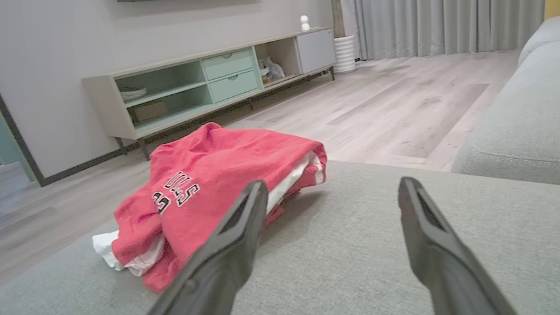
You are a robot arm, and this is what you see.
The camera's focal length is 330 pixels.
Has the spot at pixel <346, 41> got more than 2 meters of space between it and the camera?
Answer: Yes
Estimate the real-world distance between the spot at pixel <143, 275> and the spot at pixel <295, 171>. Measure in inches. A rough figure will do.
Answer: Roughly 7 inches
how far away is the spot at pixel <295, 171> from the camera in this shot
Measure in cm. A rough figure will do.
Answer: Roughly 34 centimeters
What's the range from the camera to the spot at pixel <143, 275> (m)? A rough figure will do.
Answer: Roughly 0.33 meters
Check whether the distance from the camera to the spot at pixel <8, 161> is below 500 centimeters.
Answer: Yes
